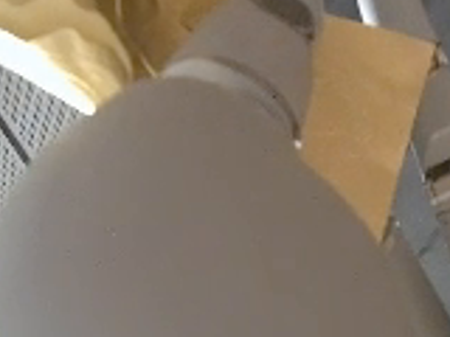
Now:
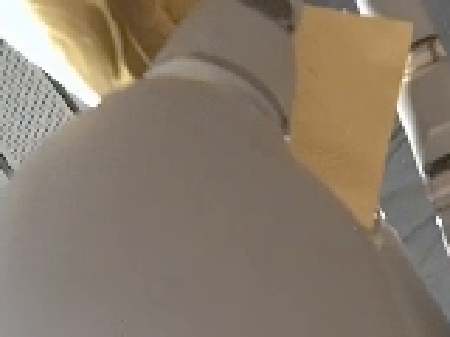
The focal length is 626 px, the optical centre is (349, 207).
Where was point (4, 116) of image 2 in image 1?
out of view
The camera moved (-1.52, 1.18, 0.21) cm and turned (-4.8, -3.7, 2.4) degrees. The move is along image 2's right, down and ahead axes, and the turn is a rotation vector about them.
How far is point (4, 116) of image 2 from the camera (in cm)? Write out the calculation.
Same point in image 1: out of view, so can't triangulate
Depth by eye ~ 131.1 cm
